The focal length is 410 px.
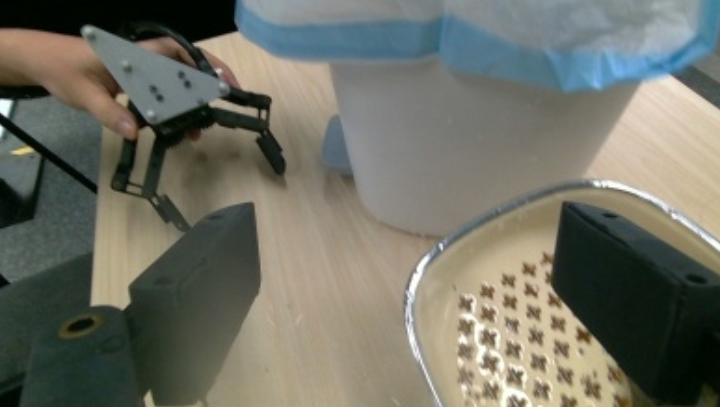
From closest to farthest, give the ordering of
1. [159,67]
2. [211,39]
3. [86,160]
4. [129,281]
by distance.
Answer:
[159,67]
[129,281]
[211,39]
[86,160]

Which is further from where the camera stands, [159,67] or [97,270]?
[97,270]

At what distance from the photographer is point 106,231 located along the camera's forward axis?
367 mm

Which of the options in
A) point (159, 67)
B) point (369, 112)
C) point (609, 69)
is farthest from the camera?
point (159, 67)

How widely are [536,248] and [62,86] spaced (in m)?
0.37

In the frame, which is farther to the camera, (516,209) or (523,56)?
(516,209)

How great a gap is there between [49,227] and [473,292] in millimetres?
1462

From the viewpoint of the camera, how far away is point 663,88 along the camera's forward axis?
41.3 centimetres

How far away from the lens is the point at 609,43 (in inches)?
6.01

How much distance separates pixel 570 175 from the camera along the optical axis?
261 mm

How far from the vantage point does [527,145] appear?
0.751ft

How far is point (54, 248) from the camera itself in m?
1.21

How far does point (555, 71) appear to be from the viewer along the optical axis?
0.521 ft

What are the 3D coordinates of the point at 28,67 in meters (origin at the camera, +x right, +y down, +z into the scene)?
(-0.262, -0.108, 0.324)

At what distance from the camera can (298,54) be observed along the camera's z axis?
190mm

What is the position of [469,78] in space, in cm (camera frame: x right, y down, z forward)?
(5.3, -6.0, 19.3)

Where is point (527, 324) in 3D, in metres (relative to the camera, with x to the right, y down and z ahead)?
(0.077, 0.056, 0.184)

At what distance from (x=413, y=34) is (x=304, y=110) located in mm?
285

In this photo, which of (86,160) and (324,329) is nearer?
(324,329)

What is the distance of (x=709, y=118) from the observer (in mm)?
383

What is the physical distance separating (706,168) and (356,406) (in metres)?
0.36

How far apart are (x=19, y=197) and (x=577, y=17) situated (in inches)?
64.92

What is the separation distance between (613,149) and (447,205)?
0.20 meters
